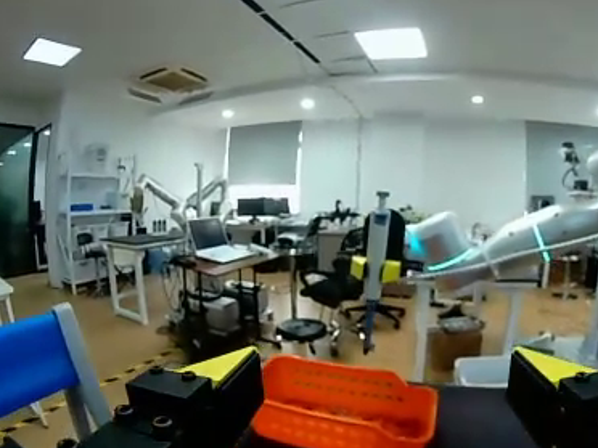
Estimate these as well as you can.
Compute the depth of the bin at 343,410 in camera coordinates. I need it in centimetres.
It's 54.2cm away.
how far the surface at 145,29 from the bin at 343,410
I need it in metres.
They're about 3.229m apart.
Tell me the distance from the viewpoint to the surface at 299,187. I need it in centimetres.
About 578.6cm.
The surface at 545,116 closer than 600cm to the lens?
yes
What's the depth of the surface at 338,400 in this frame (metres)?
Estimated at 0.548m.
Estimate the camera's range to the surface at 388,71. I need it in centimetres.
Depth: 350.3cm.
